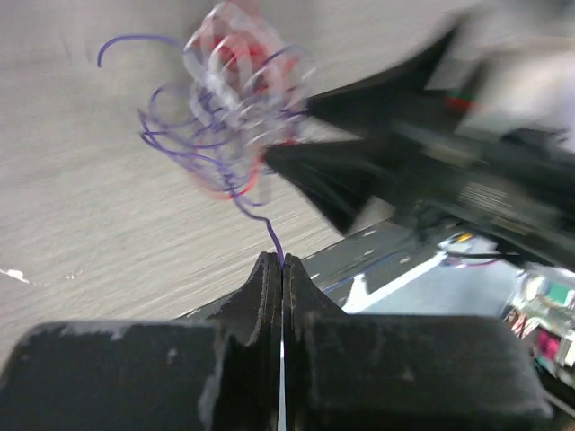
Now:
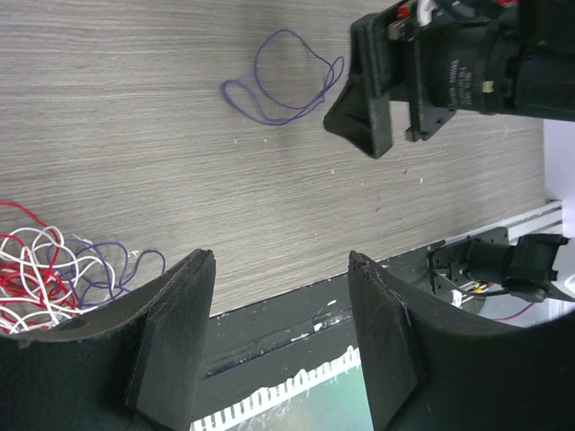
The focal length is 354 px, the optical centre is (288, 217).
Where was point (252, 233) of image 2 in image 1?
[221, 226]
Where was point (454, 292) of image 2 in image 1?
[440, 244]
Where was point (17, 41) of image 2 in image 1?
out of view
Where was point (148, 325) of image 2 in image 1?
on the gripper
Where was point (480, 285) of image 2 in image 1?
[468, 232]
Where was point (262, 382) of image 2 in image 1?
hidden
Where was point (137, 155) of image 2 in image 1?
[57, 159]
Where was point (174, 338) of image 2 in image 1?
on the gripper
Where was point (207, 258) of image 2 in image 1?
on the gripper
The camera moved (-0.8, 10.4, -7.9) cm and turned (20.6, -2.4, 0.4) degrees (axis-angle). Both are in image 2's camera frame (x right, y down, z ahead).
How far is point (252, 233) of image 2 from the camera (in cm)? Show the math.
Match in image 1: (221, 226)
Lens distortion: small
Without the rotation = (221, 226) rotated by (-20.6, 2.4, -0.4) degrees = (232, 360)
Shift in y = 360 - 233 = 127 px
Pixels from centre = 360 - 217 = 143 px
Depth = (focal length * move down - pixels from centre * move ahead) / shift = (354 * 10.4 - 143 * (-7.9)) / 127 = (3681.6 - (-1129.7)) / 127 = 4811.3 / 127 = 37.9 cm
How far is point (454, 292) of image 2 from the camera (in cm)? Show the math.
Match in image 1: (440, 244)
Lens distortion: small
Without the rotation = (440, 244) rotated by (-20.6, 2.4, -0.4) degrees = (475, 383)
Shift in y = 383 - 292 = 91 px
Pixels from centre = 383 - 217 = 166 px
Depth = (focal length * move down - pixels from centre * move ahead) / shift = (354 * 10.4 - 166 * (-7.9)) / 91 = (3681.6 - (-1311.4)) / 91 = 4993 / 91 = 54.9 cm
